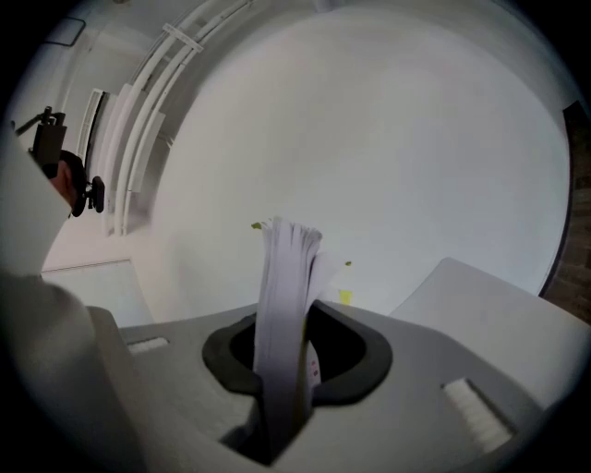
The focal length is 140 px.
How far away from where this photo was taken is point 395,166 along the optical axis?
409 millimetres

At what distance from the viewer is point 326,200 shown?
0.533 metres

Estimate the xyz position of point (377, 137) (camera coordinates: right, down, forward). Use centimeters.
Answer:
(30.1, -37.4, 42.2)

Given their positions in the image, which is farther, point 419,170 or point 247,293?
point 247,293

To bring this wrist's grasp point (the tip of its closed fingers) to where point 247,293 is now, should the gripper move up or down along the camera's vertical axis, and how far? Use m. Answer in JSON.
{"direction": "down", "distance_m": 0.264}

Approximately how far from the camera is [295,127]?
21.10 inches

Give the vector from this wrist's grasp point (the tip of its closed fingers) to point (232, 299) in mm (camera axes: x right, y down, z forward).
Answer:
(-392, 338, 661)

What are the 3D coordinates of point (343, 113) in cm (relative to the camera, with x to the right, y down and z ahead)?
(19.3, -52.1, 46.4)

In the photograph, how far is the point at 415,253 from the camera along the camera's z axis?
15.76 inches

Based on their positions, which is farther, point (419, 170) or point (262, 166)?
point (262, 166)

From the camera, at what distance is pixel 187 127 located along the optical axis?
1.949 feet

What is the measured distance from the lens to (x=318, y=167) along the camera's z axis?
1.733 feet

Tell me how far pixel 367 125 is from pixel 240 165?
1.964 feet

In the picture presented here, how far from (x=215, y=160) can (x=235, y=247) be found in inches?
19.65

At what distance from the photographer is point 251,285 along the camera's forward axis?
0.699m

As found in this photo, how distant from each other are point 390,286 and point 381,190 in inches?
13.83

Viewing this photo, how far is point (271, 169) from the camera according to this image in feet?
1.912

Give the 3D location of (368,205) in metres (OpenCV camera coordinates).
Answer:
(0.258, -0.110, 0.468)

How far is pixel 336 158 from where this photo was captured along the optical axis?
1.644ft

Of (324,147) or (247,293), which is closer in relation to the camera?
(324,147)

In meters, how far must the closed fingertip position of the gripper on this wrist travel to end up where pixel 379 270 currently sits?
0.476

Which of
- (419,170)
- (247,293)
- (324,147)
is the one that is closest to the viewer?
(419,170)

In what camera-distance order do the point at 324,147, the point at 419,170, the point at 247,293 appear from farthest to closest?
the point at 247,293
the point at 324,147
the point at 419,170

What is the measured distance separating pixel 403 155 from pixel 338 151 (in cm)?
24.5

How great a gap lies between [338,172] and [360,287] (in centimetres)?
45.6

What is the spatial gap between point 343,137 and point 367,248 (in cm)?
44.8

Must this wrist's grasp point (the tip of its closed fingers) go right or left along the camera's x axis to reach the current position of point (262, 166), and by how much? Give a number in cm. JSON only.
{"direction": "left", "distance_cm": 15.2}
